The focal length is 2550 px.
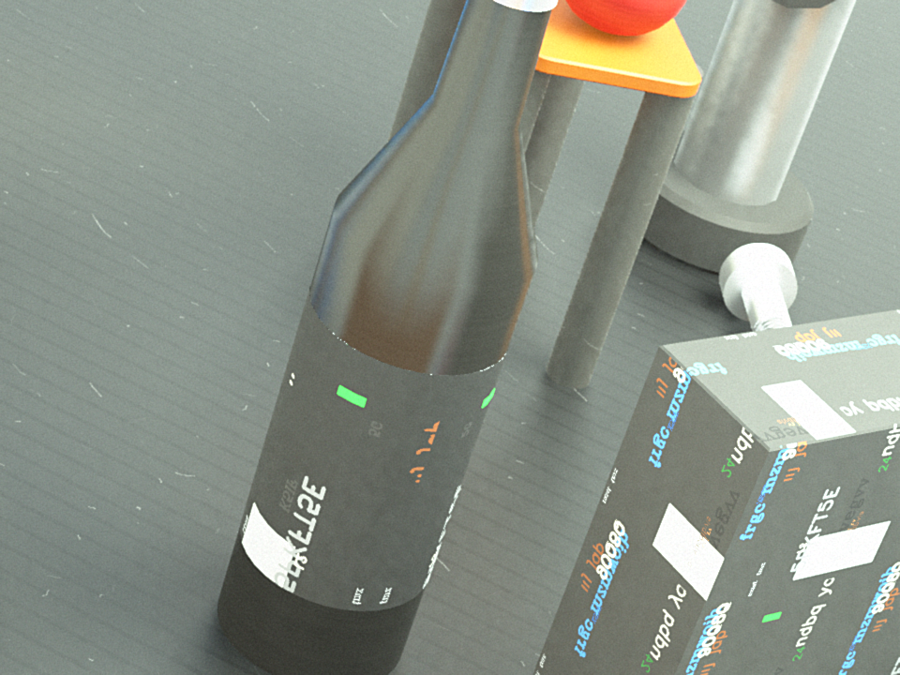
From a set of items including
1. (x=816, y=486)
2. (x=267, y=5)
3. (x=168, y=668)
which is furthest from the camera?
(x=267, y=5)

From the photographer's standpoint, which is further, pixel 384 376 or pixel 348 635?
pixel 348 635

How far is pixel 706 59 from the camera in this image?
1576 mm

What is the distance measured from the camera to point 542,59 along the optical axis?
43.31 inches

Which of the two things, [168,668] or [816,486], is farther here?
[168,668]

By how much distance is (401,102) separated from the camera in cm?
128.5

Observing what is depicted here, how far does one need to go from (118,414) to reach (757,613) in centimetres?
32.3

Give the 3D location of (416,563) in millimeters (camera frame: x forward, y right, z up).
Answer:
(959, -13, -85)

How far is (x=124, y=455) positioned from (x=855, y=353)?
1.069ft

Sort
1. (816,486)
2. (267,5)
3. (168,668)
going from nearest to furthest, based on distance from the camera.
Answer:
1. (816,486)
2. (168,668)
3. (267,5)

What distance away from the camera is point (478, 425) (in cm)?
93.7

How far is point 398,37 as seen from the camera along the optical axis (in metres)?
1.480

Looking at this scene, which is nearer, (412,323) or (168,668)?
(412,323)

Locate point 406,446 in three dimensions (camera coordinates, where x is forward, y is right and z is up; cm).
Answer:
(91.7, -1.6, -3.9)

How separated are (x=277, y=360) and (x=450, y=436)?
0.822 feet

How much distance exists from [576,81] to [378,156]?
0.401m

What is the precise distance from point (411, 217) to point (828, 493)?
0.566 ft

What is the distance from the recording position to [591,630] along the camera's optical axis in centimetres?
92.4

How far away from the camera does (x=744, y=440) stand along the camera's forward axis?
0.848 meters

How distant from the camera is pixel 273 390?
1.139 metres

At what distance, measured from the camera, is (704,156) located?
1.336 meters

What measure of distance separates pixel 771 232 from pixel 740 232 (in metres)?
0.018

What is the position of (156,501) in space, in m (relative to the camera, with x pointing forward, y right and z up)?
(1.047, -0.121, -0.067)
